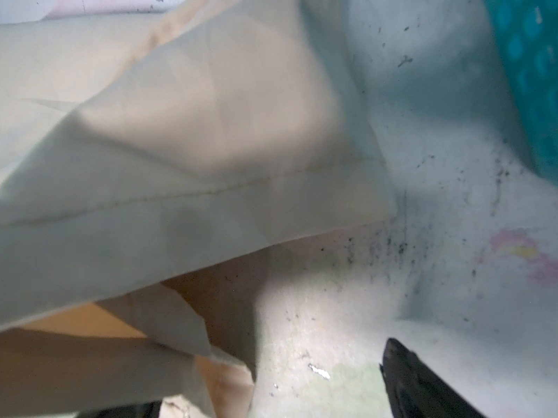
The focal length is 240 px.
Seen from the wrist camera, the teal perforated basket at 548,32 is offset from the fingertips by 8.3 cm right.
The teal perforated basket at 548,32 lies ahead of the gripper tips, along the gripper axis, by 2.2 cm.
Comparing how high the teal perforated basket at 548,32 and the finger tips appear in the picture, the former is higher.
